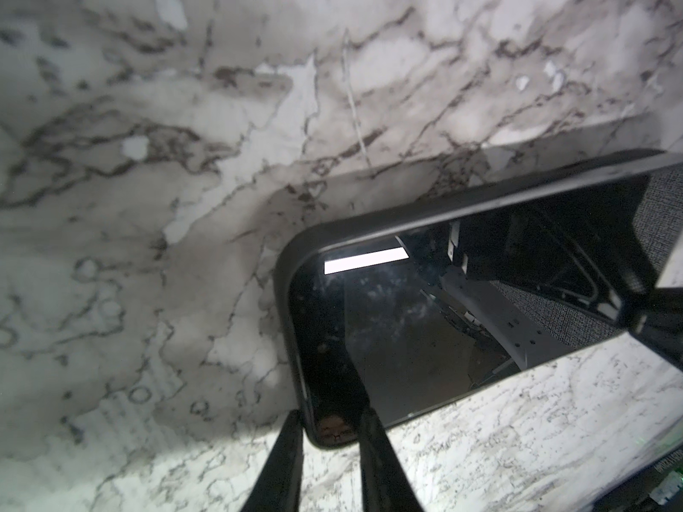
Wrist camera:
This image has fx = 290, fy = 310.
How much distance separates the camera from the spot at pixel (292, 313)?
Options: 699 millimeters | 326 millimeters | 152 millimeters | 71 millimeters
71 millimeters
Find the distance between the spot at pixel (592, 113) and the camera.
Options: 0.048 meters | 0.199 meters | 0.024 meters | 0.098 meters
0.098 meters
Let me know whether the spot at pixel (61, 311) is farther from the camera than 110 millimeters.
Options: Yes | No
No
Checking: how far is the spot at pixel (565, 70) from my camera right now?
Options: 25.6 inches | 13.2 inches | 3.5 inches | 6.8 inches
3.5 inches
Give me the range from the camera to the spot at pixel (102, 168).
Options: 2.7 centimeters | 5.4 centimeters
5.4 centimeters
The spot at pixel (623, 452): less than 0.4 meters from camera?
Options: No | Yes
Yes
